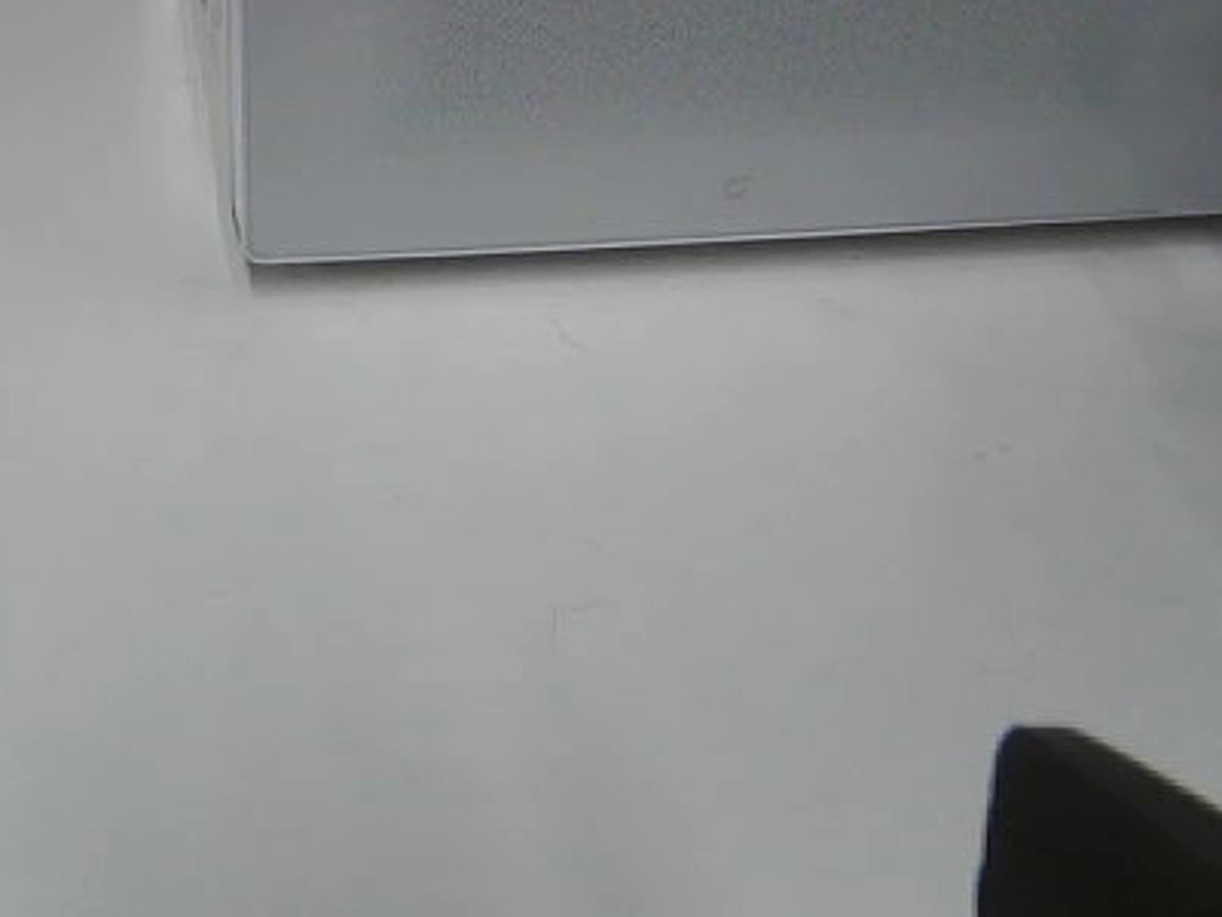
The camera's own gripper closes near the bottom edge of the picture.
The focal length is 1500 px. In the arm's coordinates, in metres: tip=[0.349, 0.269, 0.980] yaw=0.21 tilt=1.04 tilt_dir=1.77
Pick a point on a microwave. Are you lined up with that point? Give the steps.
Microwave: at (737, 41)
Going straight down, the gripper lands: below the image
Gap right in the image ≈ 0.121 m
Gap up in the image ≈ 0.369 m
Image right, in the arm's axes = (cos(yaw), sin(yaw)) = (cos(0.21), sin(0.21)) = (0.978, 0.208)
Image up, in the arm's axes = (-sin(yaw), cos(yaw)) = (-0.208, 0.978)
Move = gap right × image right + gap up × image up = 0.121 × (0.978, 0.208) + 0.369 × (-0.208, 0.978) = (0.042, 0.386) m
New position = tip + move = (0.349, 0.269) + (0.042, 0.386) = (0.391, 0.655) m
Distance to move = √(0.042² + 0.386²) = 0.388 m
Lined up (within 0.02 m)? 0.388 ≥ 0.02, so no
